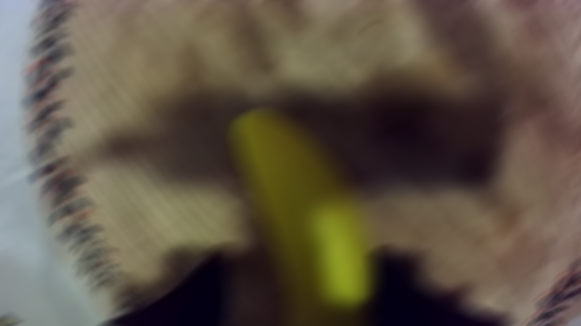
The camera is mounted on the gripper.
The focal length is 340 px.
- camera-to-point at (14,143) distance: 6.4 inches
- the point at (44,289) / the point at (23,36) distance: 7.3 inches
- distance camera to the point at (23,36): 5.5 inches
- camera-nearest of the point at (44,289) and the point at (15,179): the point at (15,179)
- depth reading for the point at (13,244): 7.5 inches
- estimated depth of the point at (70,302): 7.7 inches
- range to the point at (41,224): 7.0 inches
